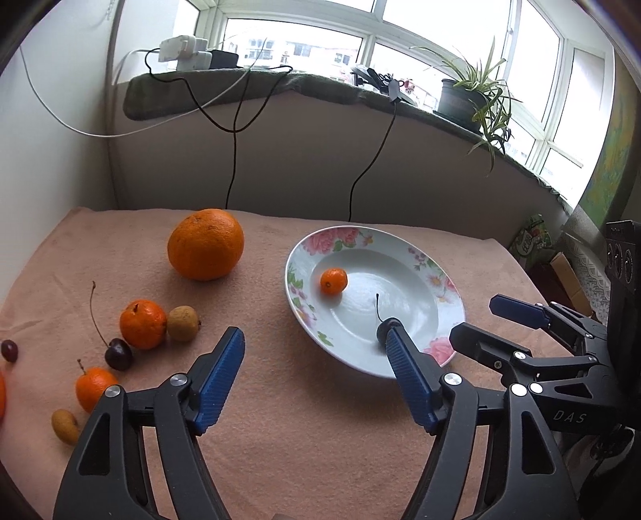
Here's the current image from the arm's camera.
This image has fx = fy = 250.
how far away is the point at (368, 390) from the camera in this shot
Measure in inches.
about 7 inches

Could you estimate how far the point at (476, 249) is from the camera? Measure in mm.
about 382 millimeters

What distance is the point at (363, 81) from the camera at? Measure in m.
about 0.61 meters

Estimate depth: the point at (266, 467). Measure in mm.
about 113 millimeters

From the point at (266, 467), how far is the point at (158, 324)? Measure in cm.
about 12 centimeters

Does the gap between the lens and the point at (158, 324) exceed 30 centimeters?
no

